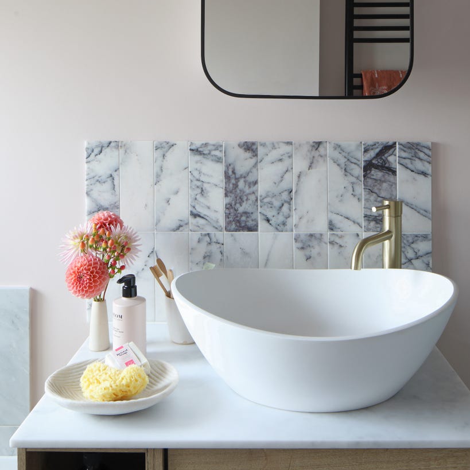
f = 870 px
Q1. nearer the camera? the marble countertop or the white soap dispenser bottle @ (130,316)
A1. The marble countertop.

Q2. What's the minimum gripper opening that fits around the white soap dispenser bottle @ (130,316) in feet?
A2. Roughly 0.2 feet.

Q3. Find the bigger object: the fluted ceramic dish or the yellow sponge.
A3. The fluted ceramic dish.

